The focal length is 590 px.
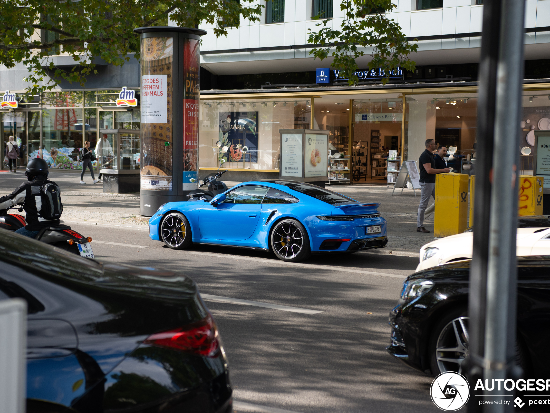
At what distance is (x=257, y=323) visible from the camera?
5.98m

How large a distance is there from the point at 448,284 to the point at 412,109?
19.9m

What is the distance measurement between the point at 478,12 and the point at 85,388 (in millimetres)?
21847

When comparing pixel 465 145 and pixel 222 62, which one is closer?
pixel 465 145

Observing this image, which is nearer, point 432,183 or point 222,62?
point 432,183

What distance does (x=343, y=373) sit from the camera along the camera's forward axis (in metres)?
4.65

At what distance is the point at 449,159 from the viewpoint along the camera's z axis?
65.8 feet

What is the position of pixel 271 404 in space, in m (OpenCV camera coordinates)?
(-0.03, 1.35, 4.04)

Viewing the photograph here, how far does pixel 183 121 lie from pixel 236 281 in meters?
7.60

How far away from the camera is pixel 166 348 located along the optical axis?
7.91ft

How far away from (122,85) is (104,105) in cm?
171

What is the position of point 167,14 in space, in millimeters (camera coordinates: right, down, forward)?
(-2936, -5241, 16025)

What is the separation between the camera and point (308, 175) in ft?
52.8

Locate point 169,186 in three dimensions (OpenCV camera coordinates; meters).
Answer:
(-2.62, -0.51, 14.66)

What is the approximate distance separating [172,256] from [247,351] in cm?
497

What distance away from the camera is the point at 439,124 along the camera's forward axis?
74.4 feet

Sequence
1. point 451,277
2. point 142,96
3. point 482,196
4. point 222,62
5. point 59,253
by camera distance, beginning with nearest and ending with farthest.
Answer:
1. point 482,196
2. point 59,253
3. point 451,277
4. point 142,96
5. point 222,62

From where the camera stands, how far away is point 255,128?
25913 mm

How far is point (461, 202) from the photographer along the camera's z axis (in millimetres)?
11203

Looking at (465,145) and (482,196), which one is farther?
(465,145)

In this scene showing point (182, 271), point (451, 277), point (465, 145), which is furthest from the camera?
point (465, 145)

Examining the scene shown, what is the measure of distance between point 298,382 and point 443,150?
15849mm

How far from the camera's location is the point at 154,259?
9.42m
